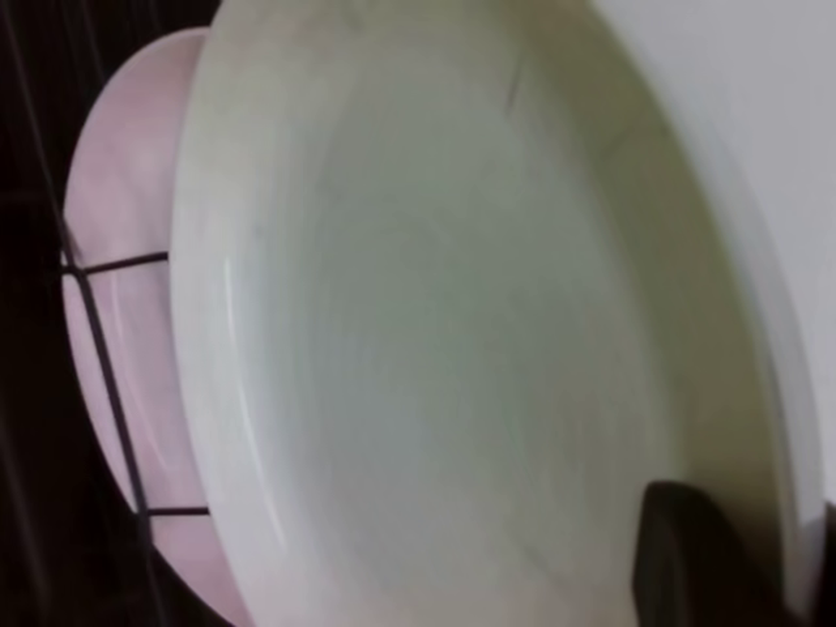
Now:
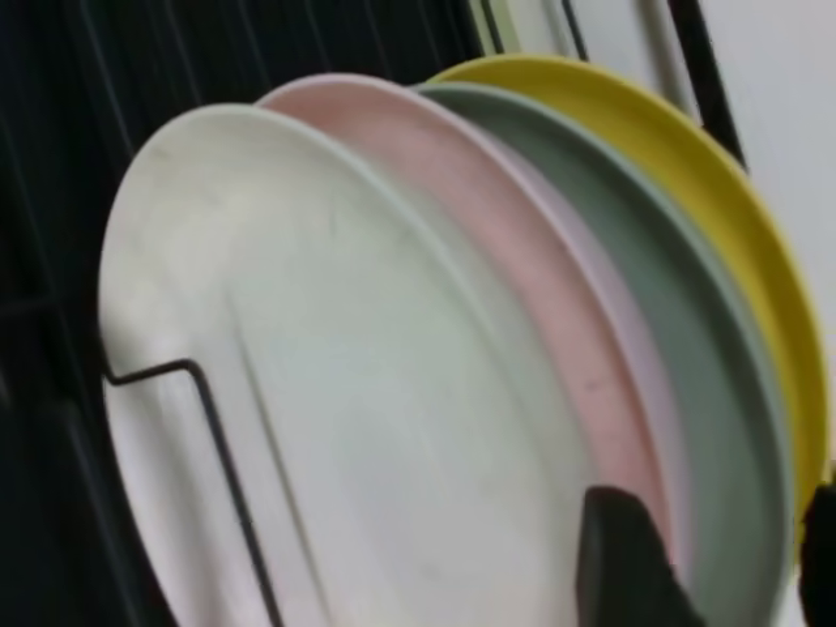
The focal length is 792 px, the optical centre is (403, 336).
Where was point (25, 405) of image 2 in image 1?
out of view
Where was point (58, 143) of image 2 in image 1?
out of view
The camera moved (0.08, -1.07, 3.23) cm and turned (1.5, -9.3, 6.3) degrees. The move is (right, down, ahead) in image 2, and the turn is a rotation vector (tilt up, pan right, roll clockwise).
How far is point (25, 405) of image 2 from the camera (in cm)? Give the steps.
Match in image 1: out of view, so can't triangulate
Depth by eye: about 25.7 cm
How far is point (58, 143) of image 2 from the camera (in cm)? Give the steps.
Match in image 1: out of view, so can't triangulate
Depth by eye: about 27.5 cm
